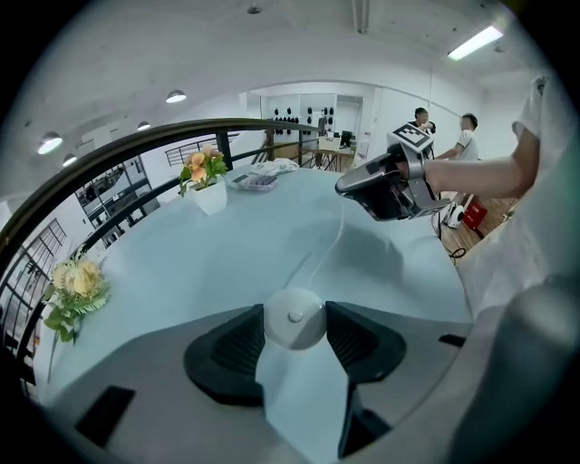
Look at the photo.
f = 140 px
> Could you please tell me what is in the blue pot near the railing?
The pot is actually white, and it holds orange flowers with green leaves.
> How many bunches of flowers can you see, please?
Two bunches
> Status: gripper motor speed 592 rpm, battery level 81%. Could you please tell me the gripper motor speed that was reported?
The reported gripper motor speed is 592 rpm.
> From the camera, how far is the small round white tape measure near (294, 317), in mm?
87
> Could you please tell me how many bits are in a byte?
Eight bits
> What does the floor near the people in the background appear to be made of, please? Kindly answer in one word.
Wood
